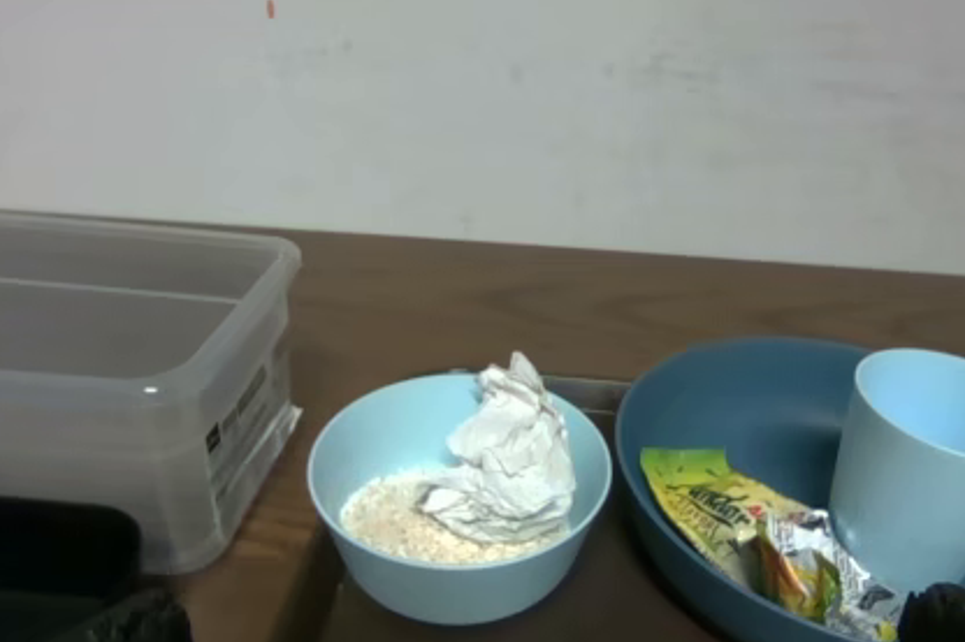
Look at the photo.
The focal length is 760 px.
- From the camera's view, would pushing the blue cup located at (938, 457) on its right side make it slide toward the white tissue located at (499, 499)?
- yes
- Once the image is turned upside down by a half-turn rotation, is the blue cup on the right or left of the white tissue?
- left
